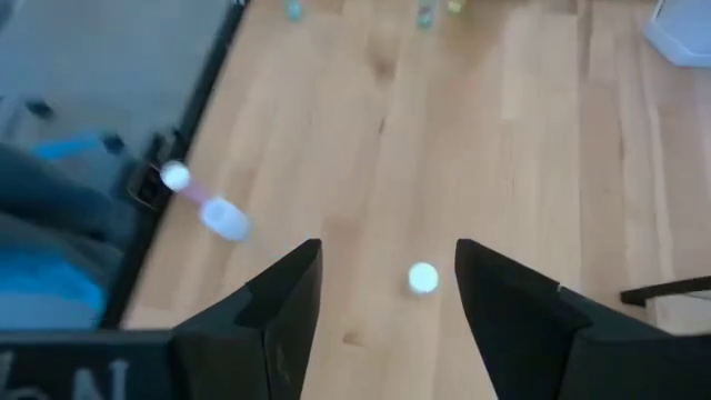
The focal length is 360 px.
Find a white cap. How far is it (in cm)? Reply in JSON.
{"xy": [173, 171], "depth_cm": 37.7}
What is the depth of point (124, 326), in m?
0.387
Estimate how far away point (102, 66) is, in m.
1.562
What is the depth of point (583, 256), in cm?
39.0
